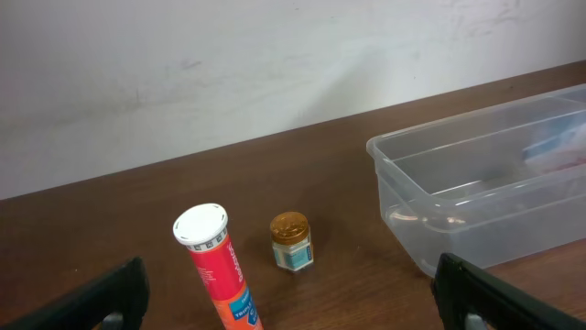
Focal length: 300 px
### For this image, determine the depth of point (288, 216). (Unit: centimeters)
Looks like 30.2 centimeters.

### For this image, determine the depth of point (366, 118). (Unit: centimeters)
Looks like 62.3 centimeters.

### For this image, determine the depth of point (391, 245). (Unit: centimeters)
Looks like 31.8 centimeters.

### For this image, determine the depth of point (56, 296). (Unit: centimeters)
Looks like 33.4 centimeters.

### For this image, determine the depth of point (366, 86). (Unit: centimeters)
Looks like 63.3 centimeters.

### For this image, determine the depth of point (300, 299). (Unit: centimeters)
Looks like 27.9 centimeters.

